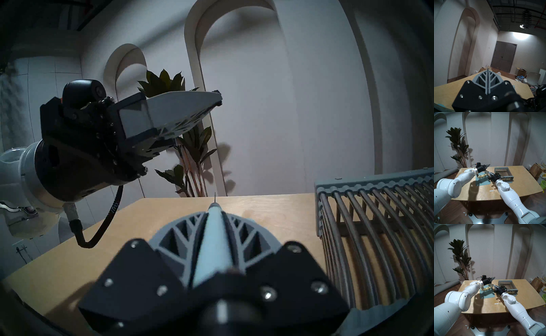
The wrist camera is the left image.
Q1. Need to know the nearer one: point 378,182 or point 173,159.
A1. point 378,182

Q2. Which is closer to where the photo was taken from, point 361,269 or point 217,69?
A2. point 361,269

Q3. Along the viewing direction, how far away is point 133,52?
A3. 6 feet

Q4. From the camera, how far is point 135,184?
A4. 8 feet

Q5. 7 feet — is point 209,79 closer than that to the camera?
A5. yes

